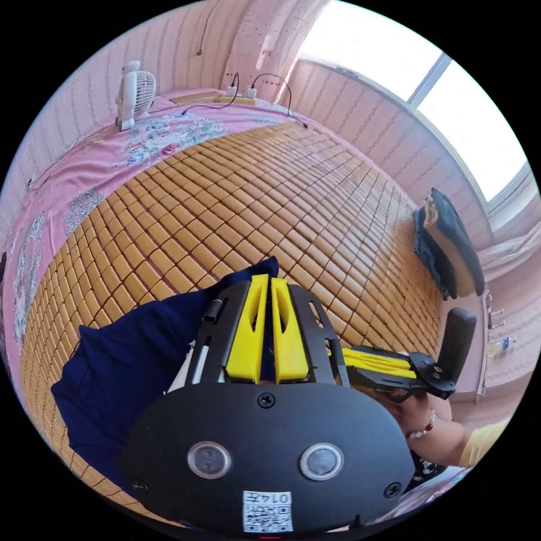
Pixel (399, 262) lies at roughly 308 mm from the camera.
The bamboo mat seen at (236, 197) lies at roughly 244 mm from the camera.
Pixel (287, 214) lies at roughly 259 mm from the camera.
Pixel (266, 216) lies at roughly 246 mm from the camera.
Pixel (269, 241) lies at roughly 231 mm from the camera.
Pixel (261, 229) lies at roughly 235 mm from the camera.
